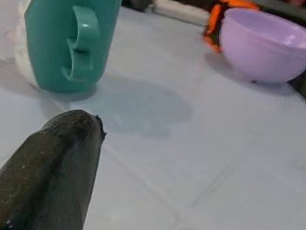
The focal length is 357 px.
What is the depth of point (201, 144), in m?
0.317
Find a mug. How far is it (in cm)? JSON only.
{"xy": [67, 29], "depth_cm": 27.7}
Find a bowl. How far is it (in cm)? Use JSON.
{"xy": [269, 45], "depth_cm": 46.2}
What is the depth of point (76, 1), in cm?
26.6
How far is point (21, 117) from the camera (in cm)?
26.8
